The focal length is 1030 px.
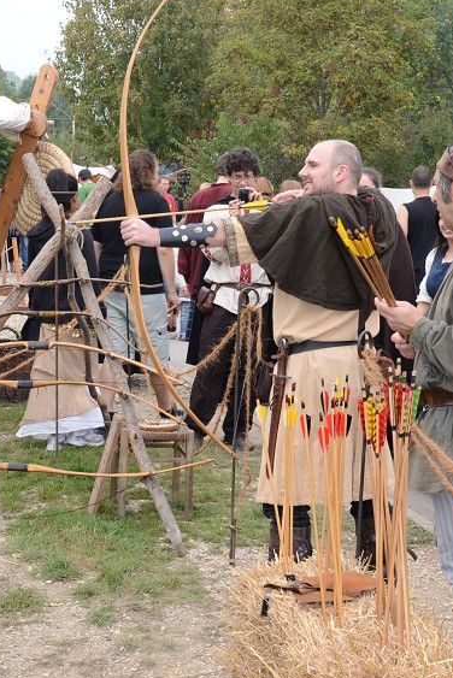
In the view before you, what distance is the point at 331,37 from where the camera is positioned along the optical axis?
14.4 metres

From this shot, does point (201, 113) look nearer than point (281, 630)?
No

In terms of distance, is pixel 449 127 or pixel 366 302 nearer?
pixel 366 302

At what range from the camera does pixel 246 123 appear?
17.1 metres

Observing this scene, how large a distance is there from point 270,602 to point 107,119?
58.6 feet

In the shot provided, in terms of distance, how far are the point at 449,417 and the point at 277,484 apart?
2.42 ft

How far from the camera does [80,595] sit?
3914 millimetres

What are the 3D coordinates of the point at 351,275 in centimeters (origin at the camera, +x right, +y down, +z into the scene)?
(40, -21, 333)

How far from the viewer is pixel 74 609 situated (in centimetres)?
379

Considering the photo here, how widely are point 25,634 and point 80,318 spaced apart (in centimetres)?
211

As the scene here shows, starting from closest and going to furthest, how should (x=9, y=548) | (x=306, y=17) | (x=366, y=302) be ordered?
(x=366, y=302) → (x=9, y=548) → (x=306, y=17)

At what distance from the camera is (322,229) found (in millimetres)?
3217

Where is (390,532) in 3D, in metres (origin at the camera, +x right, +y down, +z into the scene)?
(0.40, 0.48, 2.53)

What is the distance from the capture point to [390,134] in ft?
51.8

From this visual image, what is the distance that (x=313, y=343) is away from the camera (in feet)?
11.2

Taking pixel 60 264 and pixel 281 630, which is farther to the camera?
pixel 60 264

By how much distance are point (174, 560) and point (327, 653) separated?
205 cm

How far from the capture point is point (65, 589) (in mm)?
3992

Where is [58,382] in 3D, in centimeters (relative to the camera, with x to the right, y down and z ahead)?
(-67, 17, 408)

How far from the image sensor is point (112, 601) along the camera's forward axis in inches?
153

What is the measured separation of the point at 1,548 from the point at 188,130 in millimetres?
16012

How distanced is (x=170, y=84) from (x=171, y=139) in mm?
1251

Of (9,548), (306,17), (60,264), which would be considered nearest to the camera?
(9,548)
